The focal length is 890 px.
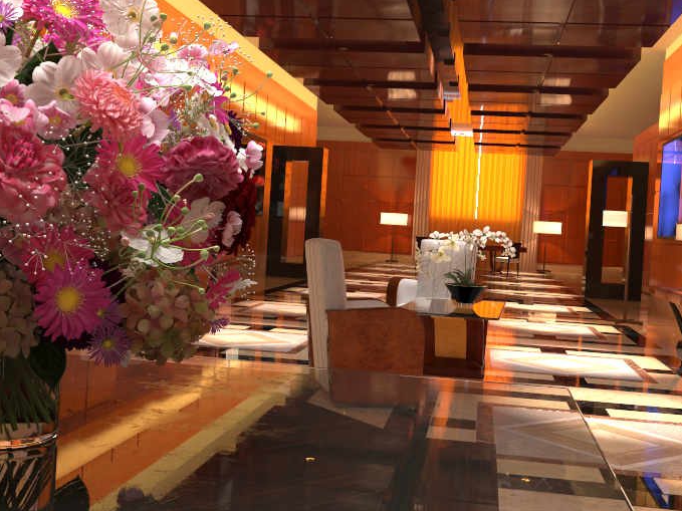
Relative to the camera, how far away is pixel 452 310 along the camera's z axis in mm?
6314

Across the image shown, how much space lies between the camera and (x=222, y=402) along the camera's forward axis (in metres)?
1.49

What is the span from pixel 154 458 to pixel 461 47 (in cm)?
1449

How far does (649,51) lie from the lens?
14.4 m

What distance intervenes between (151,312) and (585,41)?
9739 mm

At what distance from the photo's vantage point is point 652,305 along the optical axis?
14178 millimetres

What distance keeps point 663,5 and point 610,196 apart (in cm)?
1953

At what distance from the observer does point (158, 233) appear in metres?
1.02

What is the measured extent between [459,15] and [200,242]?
8.46m

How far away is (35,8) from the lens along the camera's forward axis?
1.03 metres

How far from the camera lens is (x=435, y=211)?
27825mm

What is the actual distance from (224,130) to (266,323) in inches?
315

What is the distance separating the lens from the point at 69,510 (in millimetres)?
914

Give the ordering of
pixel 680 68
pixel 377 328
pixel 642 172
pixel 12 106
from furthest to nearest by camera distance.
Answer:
pixel 642 172, pixel 680 68, pixel 377 328, pixel 12 106

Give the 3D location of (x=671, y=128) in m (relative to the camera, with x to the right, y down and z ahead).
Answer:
(4.94, -1.91, 13.21)

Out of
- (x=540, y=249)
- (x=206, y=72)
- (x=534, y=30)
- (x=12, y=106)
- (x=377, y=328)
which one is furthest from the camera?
(x=540, y=249)

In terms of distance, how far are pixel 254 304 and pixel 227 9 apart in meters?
3.64

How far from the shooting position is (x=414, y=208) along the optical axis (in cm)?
2787

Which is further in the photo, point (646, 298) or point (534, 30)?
point (646, 298)

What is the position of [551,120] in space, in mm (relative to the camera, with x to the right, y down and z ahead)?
(4041, -2579, 16944)

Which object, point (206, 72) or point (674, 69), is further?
point (674, 69)

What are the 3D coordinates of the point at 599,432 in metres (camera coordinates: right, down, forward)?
(1.42, 0.97, 4.88)

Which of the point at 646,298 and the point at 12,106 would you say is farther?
the point at 646,298
